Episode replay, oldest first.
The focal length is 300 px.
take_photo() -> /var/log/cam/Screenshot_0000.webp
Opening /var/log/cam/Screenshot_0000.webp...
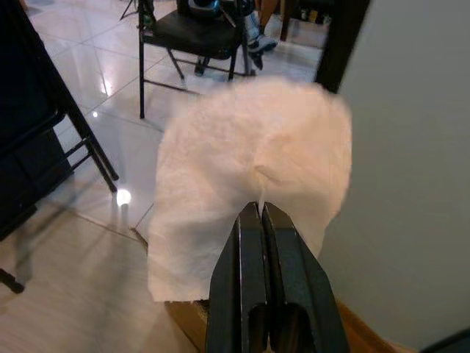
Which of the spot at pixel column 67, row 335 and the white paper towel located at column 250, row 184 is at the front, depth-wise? white paper towel located at column 250, row 184
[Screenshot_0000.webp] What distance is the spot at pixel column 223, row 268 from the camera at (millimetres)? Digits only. 77
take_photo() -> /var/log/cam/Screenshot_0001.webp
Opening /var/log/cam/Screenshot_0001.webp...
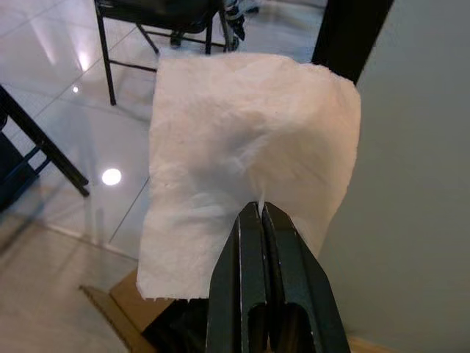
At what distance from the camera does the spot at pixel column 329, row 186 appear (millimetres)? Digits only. 116
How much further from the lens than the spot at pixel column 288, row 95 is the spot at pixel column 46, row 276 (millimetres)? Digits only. 697
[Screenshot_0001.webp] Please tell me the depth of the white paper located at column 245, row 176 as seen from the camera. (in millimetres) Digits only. 112
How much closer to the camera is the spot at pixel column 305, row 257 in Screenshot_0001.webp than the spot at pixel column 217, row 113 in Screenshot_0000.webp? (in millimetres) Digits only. 37
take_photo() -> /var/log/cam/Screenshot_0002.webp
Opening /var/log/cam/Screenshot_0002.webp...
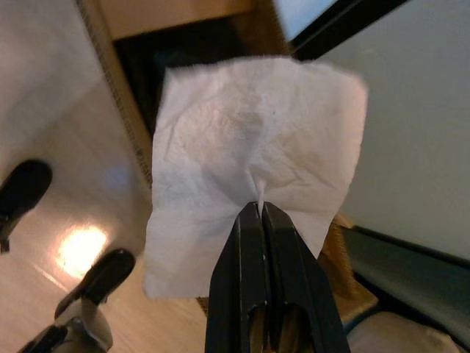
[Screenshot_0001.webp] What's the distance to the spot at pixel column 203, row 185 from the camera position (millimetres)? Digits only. 117
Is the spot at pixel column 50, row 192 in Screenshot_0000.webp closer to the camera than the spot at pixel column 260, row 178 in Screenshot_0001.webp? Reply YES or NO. NO
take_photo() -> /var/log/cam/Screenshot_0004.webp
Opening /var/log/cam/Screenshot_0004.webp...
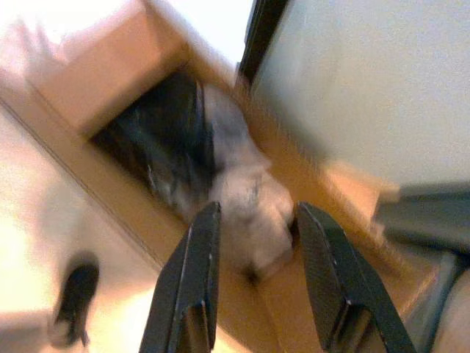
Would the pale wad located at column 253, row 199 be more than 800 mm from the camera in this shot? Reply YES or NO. NO
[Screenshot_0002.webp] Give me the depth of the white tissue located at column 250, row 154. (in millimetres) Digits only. 114
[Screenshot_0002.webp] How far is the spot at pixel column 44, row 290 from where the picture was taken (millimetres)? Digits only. 614
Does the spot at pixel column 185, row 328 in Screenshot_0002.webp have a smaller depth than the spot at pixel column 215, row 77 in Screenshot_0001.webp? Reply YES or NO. NO
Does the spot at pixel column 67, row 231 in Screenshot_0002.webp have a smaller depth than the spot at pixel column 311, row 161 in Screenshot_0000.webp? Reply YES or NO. NO
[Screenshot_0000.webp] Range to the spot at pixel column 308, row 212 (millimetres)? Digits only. 116
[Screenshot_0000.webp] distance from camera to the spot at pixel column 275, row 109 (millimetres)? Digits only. 115
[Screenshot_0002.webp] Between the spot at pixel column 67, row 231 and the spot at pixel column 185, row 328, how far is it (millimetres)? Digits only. 337
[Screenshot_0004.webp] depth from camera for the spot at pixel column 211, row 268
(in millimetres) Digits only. 77
